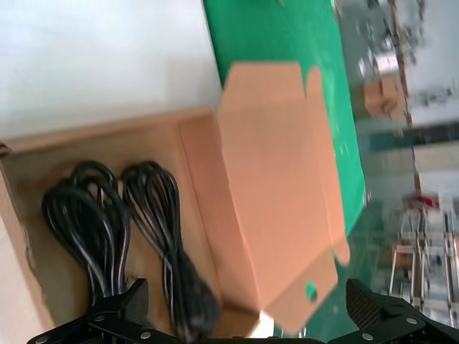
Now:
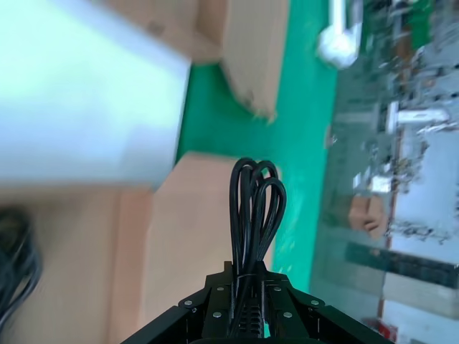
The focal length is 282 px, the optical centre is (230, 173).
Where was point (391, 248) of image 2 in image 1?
[412, 122]
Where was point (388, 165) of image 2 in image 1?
[389, 40]
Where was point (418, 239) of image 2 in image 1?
[438, 103]
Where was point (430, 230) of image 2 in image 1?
[448, 91]
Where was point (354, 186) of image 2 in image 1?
[361, 74]
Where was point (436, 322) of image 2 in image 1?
out of view
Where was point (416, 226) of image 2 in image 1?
[432, 92]
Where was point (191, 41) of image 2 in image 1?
out of view
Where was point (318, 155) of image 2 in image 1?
[333, 32]
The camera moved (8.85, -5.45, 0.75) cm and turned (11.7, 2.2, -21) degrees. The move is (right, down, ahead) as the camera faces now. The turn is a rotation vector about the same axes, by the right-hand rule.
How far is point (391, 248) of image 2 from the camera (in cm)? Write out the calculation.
In image 1: (412, 122)
Lens distortion: small
With the camera's turn undone = (412, 122) rotated by (-11.7, -2.2, 21) degrees = (394, 245)
Parallax in x = 394 - 391 = 3 px, too small to triangulate
Depth ≈ 572.3 cm
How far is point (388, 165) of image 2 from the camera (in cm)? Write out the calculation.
In image 1: (389, 40)
Lens distortion: small
With the camera's turn undone = (389, 40) rotated by (-11.7, -2.2, 21) degrees = (392, 163)
Parallax in x = 392 - 388 = 4 px, too small to triangulate
Depth ≈ 581.3 cm
